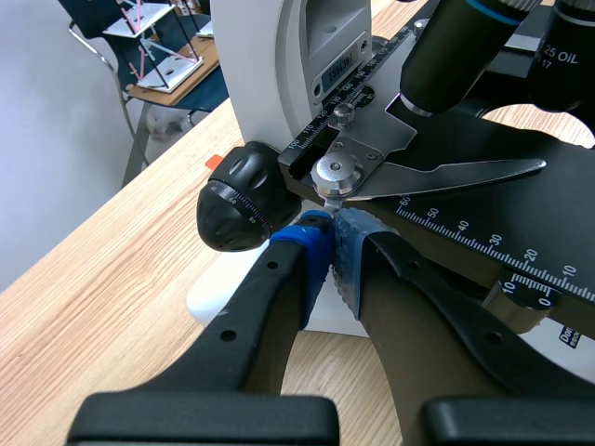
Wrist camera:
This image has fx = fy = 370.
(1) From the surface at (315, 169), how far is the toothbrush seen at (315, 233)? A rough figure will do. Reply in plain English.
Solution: I can't find the toothbrush in this picture.
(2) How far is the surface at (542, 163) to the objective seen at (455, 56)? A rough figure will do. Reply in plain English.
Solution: It's about 5 centimeters.
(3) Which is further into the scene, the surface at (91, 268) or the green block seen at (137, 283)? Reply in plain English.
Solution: I can't see the green block here.
